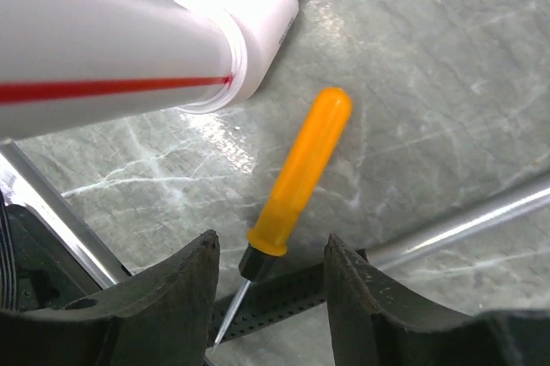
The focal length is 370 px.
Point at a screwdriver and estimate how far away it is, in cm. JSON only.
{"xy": [330, 112], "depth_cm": 14.1}
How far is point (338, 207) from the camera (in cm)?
16.8
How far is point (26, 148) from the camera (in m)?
0.178
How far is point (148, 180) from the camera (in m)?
0.176
